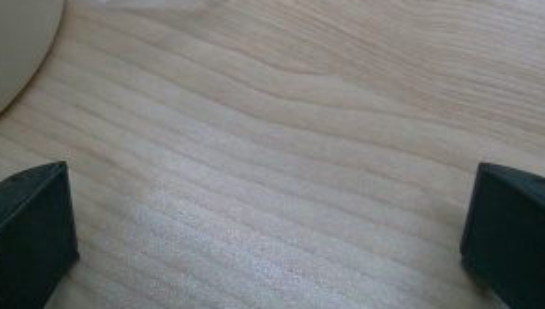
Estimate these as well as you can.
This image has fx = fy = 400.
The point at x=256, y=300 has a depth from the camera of 10 cm.
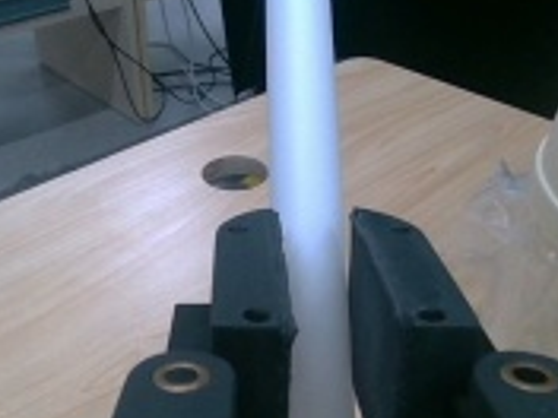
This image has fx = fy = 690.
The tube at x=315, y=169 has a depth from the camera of 11 cm.
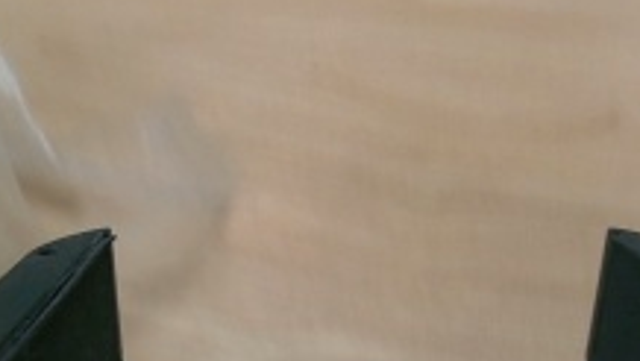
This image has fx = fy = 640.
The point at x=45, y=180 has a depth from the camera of 20 cm.
